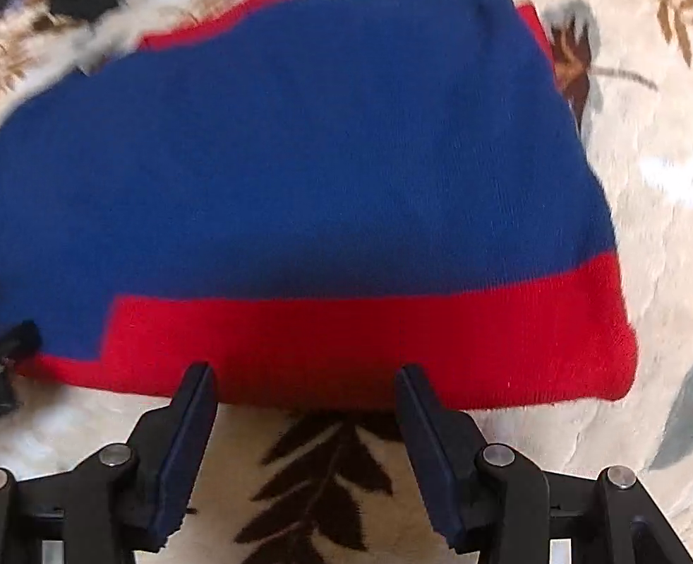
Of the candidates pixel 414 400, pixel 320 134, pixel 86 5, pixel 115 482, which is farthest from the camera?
pixel 86 5

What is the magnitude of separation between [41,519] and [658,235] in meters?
0.212

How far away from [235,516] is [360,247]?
4.31 inches

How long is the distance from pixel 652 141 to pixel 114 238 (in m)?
0.264

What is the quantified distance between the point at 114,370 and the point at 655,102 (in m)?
0.290

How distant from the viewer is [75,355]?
0.171m

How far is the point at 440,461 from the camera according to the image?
0.264 feet

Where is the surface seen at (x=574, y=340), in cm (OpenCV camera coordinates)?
(7.1, 1.9, 12.1)

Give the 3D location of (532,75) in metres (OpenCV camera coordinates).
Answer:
(0.079, -0.083, 0.153)

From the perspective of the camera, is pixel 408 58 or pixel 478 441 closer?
pixel 478 441

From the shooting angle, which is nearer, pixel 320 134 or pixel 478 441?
pixel 478 441

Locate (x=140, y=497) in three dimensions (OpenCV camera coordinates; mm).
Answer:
(-37, 41, 67)

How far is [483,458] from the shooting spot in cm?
7.7

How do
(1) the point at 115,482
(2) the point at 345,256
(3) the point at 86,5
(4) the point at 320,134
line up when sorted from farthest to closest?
(3) the point at 86,5, (4) the point at 320,134, (2) the point at 345,256, (1) the point at 115,482

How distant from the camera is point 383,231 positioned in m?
0.156

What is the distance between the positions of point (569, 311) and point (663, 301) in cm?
4.8

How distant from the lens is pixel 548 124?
14.5 cm

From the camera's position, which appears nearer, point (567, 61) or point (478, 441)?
point (478, 441)

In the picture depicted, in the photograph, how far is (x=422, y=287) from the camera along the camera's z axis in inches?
5.75

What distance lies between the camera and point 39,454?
0.551 ft

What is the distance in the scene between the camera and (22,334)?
0.171 m

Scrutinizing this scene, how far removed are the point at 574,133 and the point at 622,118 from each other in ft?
0.201

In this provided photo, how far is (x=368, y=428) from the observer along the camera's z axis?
14.4cm
